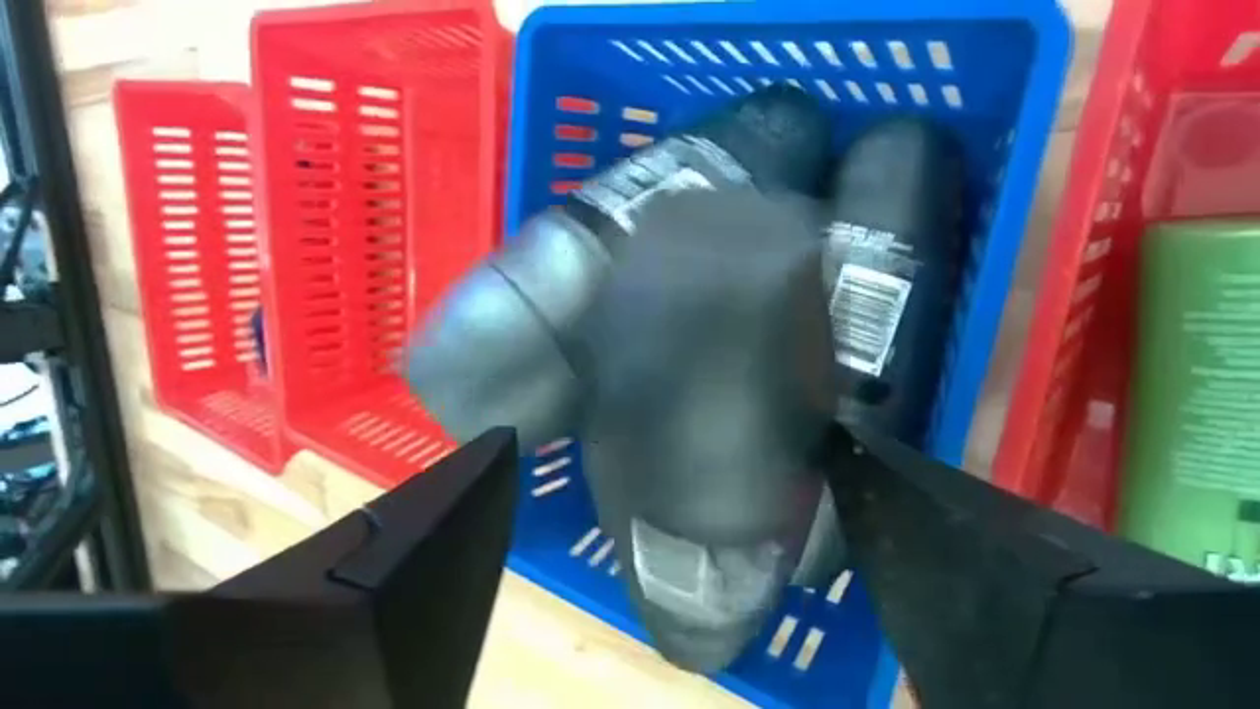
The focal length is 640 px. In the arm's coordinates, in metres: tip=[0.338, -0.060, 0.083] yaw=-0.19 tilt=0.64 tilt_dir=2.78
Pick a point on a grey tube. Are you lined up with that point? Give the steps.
Grey tube: at (660, 375)
Spot straight below the gripper: (688, 462)
Offset right in the picture ≈ 0.001 m
Offset up in the picture ≈ 0.017 m
Picture right, in the arm's axes = (cos(yaw), sin(yaw)) = (cos(-0.19), sin(-0.19)) = (0.982, -0.189)
Picture up, in the arm's axes = (-sin(yaw), cos(yaw)) = (0.189, 0.982)
Move = offset right · picture right + offset up · picture up = 0.001 · (0.982, -0.189) + 0.017 · (0.189, 0.982) = (0.004, 0.017) m
New position = tip + move = (0.338, -0.060) + (0.004, 0.017) = (0.342, -0.043) m
Length of the move = √(0.004² + 0.017²) = 0.017 m
Lined up (within 0.02 m)? 0.017 < 0.02, so yes
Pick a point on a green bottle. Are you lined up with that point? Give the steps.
Green bottle: at (1201, 375)
Spot straight below the gripper: (688, 462)
Offset right in the picture ≈ 0.071 m
Offset up in the picture ≈ 0.013 m
Picture right, in the arm's axes = (cos(yaw), sin(yaw)) = (cos(-0.19), sin(-0.19)) = (0.982, -0.189)
Picture up, in the arm's axes = (-sin(yaw), cos(yaw)) = (0.189, 0.982)
Move = offset right · picture right + offset up · picture up = 0.071 · (0.982, -0.189) + 0.013 · (0.189, 0.982) = (0.072, -0.001) m
New position = tip + move = (0.338, -0.060) + (0.072, -0.001) = (0.410, -0.061) m
Length of the move = √(0.072² + (-0.001)²) = 0.072 m
Lined up (within 0.02 m)? 0.072 ≥ 0.02, so no
